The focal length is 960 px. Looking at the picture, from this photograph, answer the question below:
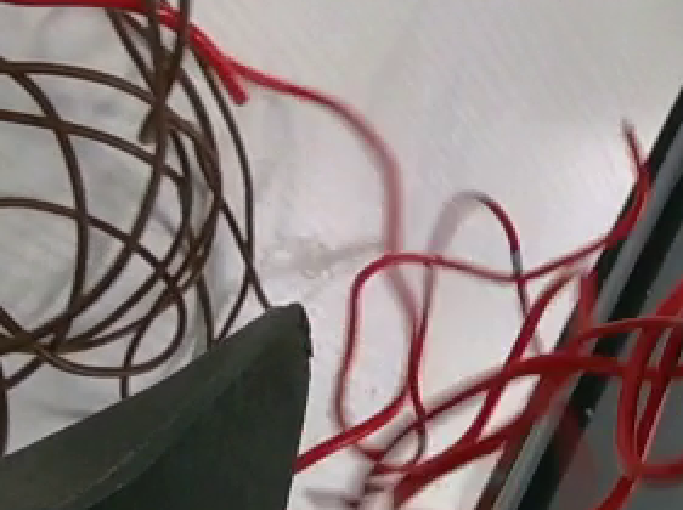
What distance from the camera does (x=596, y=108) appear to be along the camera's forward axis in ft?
1.04

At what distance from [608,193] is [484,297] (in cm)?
7.2

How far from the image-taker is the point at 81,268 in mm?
201

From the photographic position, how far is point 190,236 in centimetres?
21.8

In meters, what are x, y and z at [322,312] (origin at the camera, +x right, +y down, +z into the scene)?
(-0.004, 0.014, 0.250)

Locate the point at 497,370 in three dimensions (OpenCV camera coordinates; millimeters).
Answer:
(50, 37, 306)

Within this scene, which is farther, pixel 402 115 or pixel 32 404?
pixel 402 115

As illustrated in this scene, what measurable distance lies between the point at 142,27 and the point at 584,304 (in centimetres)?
19.6

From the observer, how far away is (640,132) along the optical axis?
34.0cm

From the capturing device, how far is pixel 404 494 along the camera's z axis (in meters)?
0.29

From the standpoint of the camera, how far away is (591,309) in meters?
0.34

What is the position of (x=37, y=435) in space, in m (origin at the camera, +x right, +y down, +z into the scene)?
(-0.059, 0.036, 0.204)

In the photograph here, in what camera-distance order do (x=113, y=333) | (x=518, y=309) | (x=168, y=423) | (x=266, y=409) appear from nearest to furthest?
(x=168, y=423) → (x=266, y=409) → (x=113, y=333) → (x=518, y=309)

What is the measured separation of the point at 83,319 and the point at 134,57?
0.05 m

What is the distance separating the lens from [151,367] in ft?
0.72

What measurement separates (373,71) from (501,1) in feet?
0.18

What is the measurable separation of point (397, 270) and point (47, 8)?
0.383ft

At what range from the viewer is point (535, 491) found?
1.101 ft

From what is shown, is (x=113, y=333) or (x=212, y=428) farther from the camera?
(x=113, y=333)

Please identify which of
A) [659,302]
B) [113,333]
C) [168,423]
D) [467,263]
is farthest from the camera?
[659,302]

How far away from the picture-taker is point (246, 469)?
11.5 cm

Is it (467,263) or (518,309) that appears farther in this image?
(518,309)

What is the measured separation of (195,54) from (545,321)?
16.3 centimetres
